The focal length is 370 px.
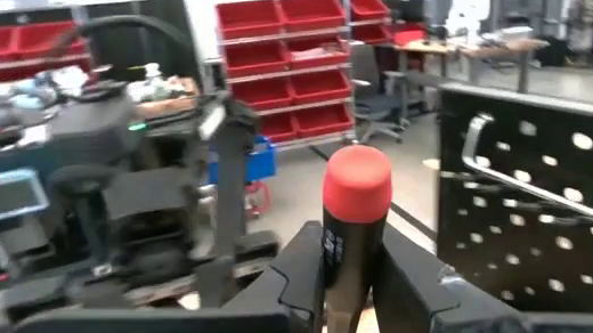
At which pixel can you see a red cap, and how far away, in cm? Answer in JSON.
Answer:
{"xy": [355, 185], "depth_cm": 6.9}

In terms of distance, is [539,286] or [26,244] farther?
[26,244]

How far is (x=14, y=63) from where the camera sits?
320.7cm

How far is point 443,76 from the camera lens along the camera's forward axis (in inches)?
143.63

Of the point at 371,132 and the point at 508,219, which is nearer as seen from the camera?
the point at 508,219

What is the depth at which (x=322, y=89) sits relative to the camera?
11.634 feet

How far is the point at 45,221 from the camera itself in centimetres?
216.6

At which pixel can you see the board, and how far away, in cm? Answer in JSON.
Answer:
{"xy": [560, 192], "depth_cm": 16.2}

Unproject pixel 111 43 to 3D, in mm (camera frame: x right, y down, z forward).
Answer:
(-1627, -1078, 3291)

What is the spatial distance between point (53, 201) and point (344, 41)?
2.668m

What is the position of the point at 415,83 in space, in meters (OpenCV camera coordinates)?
(1.262, -0.874, 3.851)

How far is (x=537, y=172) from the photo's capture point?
0.170 metres

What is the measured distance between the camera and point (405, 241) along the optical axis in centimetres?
8.8

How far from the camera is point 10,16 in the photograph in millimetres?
3540

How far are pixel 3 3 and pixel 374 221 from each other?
16.484 ft

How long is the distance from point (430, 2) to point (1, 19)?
13.983 feet

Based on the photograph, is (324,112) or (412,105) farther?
(412,105)

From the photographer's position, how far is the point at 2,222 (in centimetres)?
206.5

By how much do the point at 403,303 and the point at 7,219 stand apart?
256.3 centimetres
